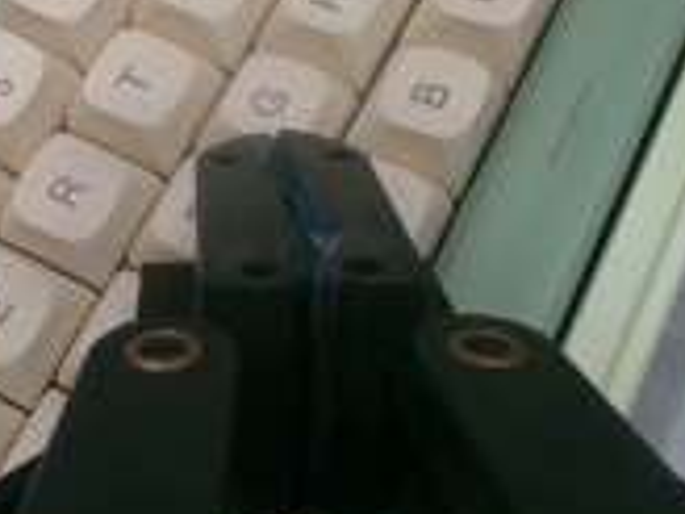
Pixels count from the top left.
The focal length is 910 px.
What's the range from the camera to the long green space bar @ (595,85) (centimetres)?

Depth: 12.5 cm.

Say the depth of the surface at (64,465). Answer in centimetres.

It's roughly 6.2 cm from the lens.

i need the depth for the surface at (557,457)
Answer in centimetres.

The depth is 6.7 cm.

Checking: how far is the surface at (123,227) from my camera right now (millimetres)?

Depth: 120 mm.

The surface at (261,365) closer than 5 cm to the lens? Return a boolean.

False

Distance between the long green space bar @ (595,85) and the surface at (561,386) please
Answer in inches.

Estimated: 2.4 in.

